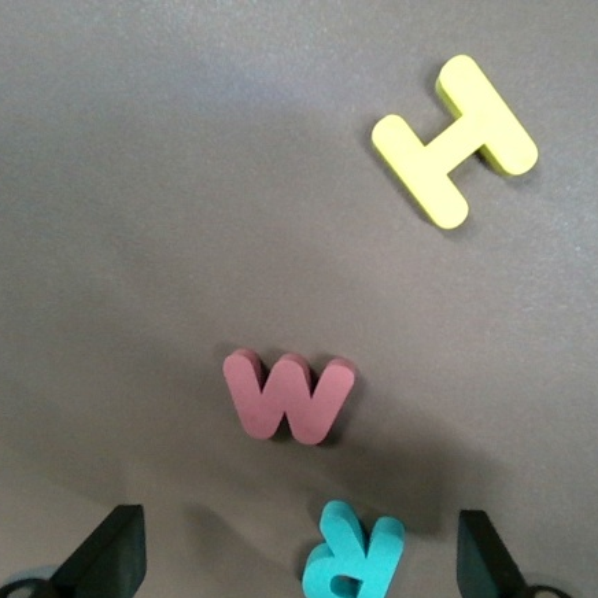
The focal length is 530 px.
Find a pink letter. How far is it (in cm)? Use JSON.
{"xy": [259, 405], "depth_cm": 14.6}
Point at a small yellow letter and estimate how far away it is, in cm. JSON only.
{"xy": [486, 126], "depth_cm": 12.5}
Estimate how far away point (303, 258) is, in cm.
14.4
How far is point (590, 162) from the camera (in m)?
0.132
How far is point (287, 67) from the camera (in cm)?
13.3
